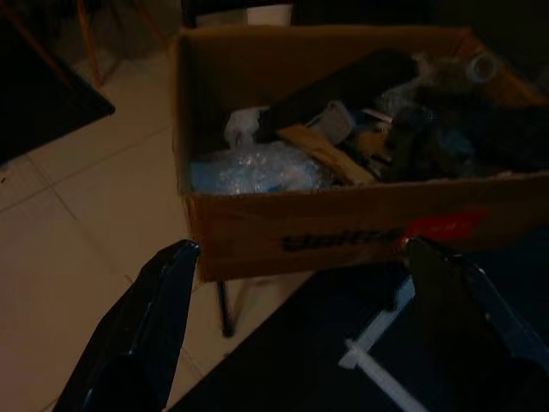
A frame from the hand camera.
Q: How far does the camera sit from the surface at [286, 286]?
(A) 51.4 cm
(B) 91.1 cm
A: (B)
Q: how far is the surface at [165, 326] from the surface at [32, 175] in real life
(A) 61.9 cm
(B) 89.9 cm
(C) 130.6 cm
A: (C)
Q: Tell me how far into the scene the surface at [32, 175] sits, measured from the camera.
(A) 53.5 cm
(B) 25.2 cm
(C) 113.4 cm
A: (C)
Q: Need depth of the surface at [277, 245] from the camera.
(A) 40.1 cm
(B) 22.9 cm
A: (A)
Q: Compare the depth of the surface at [165, 326] and the surface at [301, 127]. Which is farther?
(A) the surface at [301, 127]
(B) the surface at [165, 326]
A: (A)
Q: What is the Euclidean distance between the surface at [277, 245] and the surface at [301, 127]?
(A) 30.0 cm
(B) 17.4 cm
(C) 10.1 cm
A: (B)
